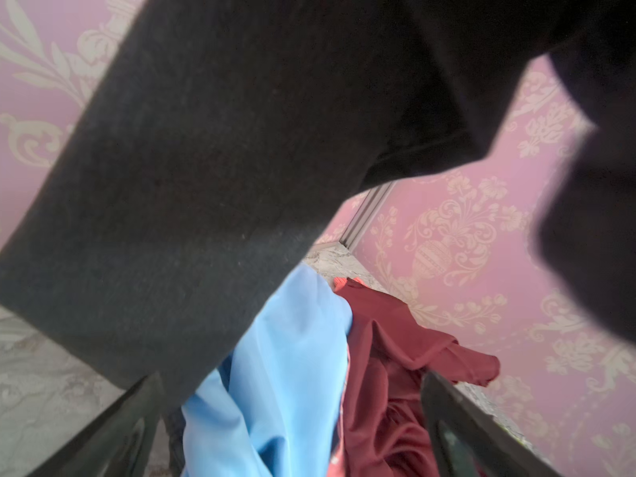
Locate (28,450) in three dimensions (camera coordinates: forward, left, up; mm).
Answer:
(223, 267, -183)

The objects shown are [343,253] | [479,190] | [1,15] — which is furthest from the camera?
[343,253]

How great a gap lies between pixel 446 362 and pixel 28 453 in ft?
1.41

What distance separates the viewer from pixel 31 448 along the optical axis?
224mm

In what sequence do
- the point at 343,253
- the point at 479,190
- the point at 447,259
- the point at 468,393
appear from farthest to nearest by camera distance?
the point at 343,253
the point at 447,259
the point at 479,190
the point at 468,393

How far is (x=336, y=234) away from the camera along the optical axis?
785mm

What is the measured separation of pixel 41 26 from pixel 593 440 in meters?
0.95

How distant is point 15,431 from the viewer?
0.742 feet

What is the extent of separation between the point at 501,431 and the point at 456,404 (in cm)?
1.1

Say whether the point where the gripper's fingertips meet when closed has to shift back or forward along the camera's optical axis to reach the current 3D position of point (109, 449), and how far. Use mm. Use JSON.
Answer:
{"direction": "back", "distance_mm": 29}

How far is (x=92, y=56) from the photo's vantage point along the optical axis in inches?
8.82

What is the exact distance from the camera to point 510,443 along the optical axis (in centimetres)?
6.8

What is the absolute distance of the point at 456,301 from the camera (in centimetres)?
66.9

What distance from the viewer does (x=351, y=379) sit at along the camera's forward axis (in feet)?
0.82

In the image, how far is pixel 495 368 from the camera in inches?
13.12

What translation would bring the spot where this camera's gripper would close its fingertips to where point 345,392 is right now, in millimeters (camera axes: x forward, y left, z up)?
(148, -33, -78)

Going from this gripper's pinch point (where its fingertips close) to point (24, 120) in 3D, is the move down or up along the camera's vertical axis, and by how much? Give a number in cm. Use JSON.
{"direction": "up", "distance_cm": 15.1}

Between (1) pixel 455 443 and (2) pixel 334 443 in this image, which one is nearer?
(1) pixel 455 443

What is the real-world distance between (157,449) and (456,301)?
0.64m

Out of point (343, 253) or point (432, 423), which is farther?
point (343, 253)

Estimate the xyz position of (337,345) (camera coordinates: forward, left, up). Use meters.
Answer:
(0.235, -0.015, -0.086)

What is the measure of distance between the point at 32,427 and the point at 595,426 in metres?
0.84

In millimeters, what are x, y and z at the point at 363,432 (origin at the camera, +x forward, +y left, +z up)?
(230, -37, -151)

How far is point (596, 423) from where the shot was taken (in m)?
0.54

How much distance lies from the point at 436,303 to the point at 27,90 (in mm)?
782

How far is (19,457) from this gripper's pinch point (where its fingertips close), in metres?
0.32
